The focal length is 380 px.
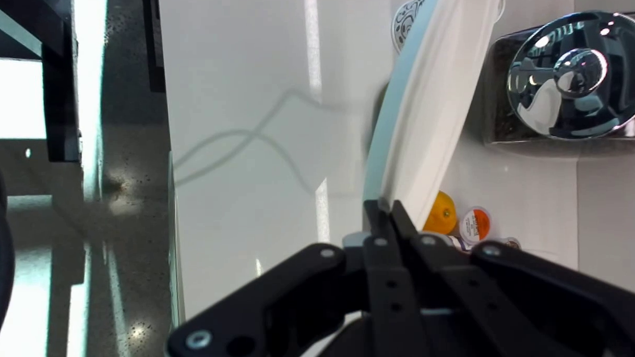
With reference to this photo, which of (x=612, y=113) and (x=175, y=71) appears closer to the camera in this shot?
(x=612, y=113)

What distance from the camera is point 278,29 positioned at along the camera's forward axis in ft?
1.466

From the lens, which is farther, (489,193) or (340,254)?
(489,193)

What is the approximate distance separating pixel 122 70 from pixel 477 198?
1.157 metres

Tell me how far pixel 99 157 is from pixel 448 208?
113.4 centimetres

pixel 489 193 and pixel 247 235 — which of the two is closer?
pixel 247 235

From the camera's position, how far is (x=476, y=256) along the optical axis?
4.75 inches

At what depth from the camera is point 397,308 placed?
0.292ft

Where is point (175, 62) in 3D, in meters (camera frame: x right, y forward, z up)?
(-0.158, 0.425, 0.128)

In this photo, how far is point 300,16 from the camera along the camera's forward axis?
0.453 metres

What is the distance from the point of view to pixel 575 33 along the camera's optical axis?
1.233 feet

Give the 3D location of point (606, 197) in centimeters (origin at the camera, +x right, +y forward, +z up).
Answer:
(40.5, 54.0, -2.7)

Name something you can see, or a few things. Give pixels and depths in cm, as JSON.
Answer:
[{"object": "plate", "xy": [433, 96], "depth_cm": 16.6}]

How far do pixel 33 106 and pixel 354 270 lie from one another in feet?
4.504

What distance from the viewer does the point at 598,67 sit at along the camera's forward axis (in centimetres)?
36.5

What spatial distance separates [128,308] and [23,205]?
44.8 cm

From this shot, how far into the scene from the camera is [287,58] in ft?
1.482

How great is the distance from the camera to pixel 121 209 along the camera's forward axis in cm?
123.1
